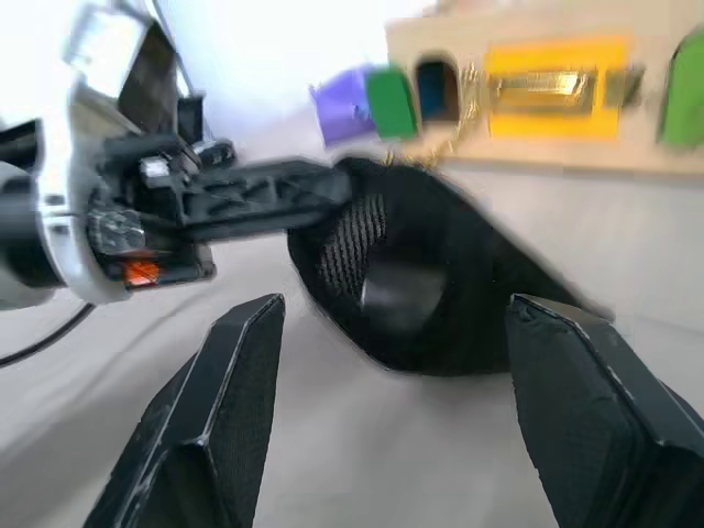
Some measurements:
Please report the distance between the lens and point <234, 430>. 2.6 inches from the camera.
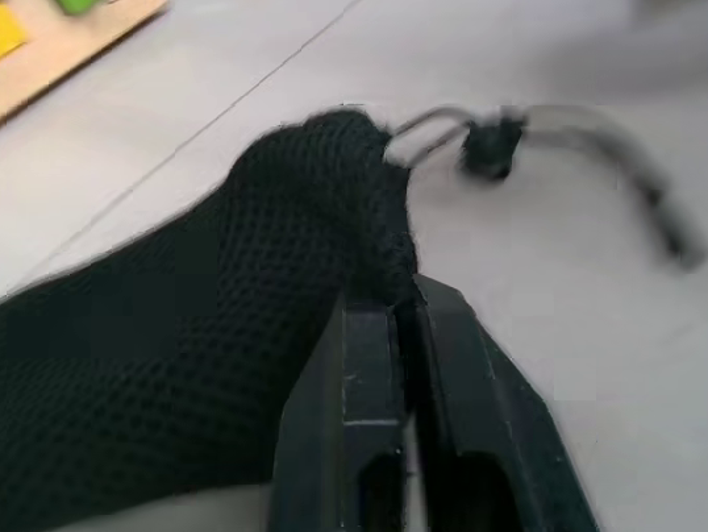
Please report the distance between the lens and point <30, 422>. 4.8 inches from the camera.
